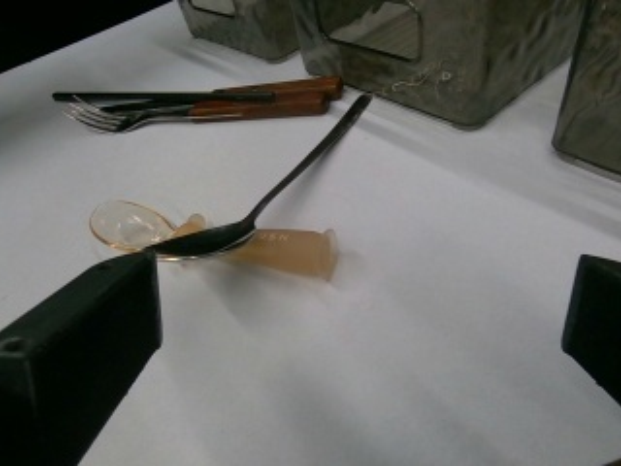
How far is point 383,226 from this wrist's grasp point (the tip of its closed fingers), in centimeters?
8.2

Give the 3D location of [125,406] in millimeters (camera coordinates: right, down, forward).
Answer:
(-68, 64, 156)

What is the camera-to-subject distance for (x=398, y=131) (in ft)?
0.781

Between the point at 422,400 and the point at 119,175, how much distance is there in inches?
9.00

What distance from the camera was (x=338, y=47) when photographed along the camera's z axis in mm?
264

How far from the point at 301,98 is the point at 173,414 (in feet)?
0.643

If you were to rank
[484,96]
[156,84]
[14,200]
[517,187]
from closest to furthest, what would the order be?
[517,187] → [484,96] → [14,200] → [156,84]

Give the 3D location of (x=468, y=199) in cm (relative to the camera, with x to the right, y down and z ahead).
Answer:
(7.2, -1.6, 19.1)

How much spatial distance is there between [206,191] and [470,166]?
0.141 meters

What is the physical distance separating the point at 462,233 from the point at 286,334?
3.34 inches

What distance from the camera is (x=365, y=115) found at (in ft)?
0.838

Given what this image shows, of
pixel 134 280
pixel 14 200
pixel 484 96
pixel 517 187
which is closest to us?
pixel 134 280

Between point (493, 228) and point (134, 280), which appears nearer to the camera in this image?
point (134, 280)

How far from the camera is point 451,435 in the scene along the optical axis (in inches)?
4.97

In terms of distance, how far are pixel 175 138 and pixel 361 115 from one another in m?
0.127

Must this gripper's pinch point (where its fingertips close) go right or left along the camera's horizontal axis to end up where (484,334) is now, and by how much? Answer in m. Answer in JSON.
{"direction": "right", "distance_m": 0.050}

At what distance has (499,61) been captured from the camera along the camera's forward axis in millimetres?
204

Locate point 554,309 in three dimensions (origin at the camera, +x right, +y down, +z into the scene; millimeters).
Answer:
(86, 27, 146)

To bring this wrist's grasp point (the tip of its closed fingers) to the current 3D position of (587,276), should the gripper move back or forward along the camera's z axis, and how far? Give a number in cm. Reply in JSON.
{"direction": "back", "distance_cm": 3.8}

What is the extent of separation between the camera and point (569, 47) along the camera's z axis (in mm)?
243

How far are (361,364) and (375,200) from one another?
0.083m

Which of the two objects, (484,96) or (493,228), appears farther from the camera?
(484,96)

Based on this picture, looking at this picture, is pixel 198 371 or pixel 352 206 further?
pixel 352 206

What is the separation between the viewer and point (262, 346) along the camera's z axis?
0.162 metres

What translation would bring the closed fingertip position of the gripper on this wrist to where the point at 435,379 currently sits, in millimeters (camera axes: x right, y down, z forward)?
(31, 42, 27)

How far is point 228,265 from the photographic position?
195 millimetres

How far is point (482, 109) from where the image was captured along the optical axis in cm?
21.6
